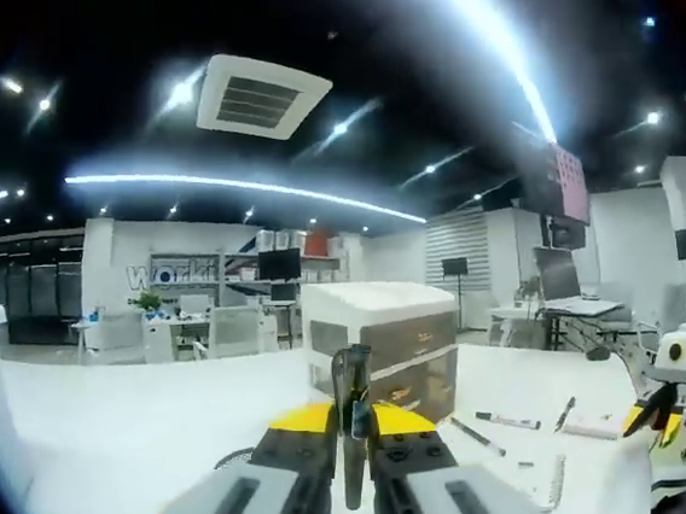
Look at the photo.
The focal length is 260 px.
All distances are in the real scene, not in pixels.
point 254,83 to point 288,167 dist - 190.8cm.
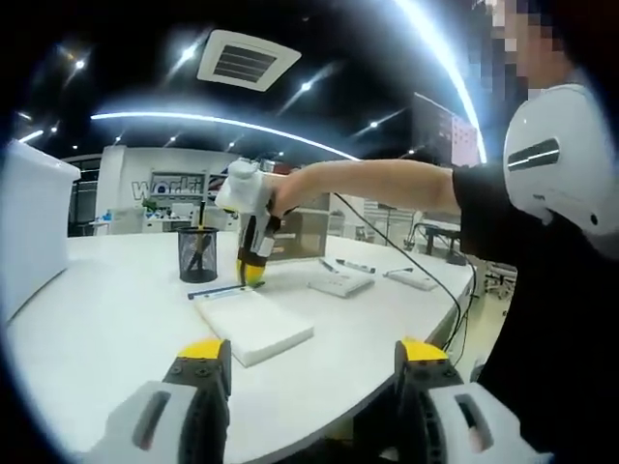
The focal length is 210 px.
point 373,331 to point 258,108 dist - 383.4cm.
